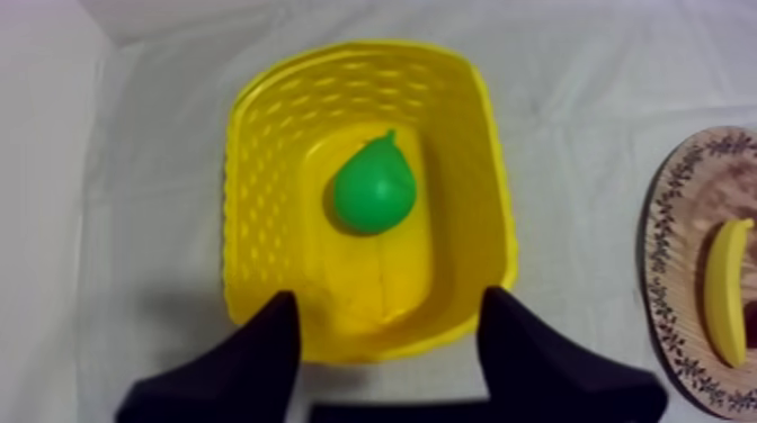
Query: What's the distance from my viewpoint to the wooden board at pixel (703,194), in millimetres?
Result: roughly 368mm
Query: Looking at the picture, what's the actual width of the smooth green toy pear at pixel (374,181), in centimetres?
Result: roughly 6.7cm
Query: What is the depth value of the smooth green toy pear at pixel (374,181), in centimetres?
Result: roughly 33.5cm
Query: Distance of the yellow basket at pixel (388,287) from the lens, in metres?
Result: roughly 0.378m
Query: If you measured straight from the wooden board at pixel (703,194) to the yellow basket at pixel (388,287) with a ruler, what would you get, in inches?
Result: roughly 13.7in
